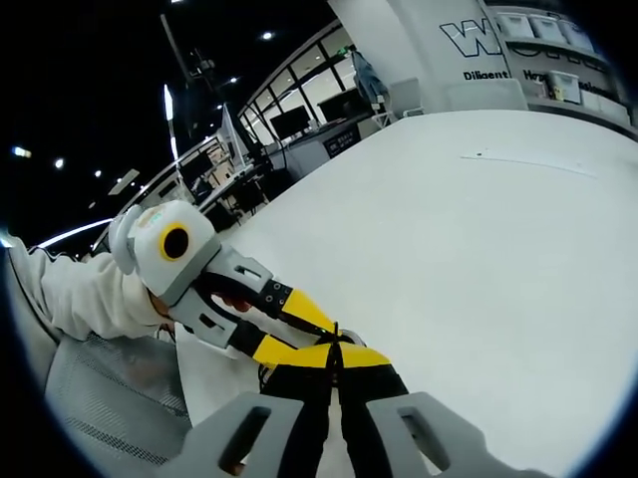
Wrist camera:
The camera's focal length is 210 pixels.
**Question:** What's the depth of the surface at (450, 223) in this frame?
[A] 0.358m
[B] 0.206m
[C] 0.118m
**Answer:** B

**Question:** what depth is the surface at (504, 228) at
[A] 0.160m
[B] 0.234m
**Answer:** A

**Question:** For the surface at (406, 73) and the surface at (249, 324), whose distance to the camera is larger?
[A] the surface at (406, 73)
[B] the surface at (249, 324)
**Answer:** A

**Question:** For the surface at (478, 164) and the surface at (449, 381), whose distance to the camera is larger?
[A] the surface at (478, 164)
[B] the surface at (449, 381)
**Answer:** A

**Question:** Estimate the distance between the camera and the surface at (465, 113).
[A] 0.587m
[B] 0.928m
[C] 0.371m
[D] 0.234m
**Answer:** A

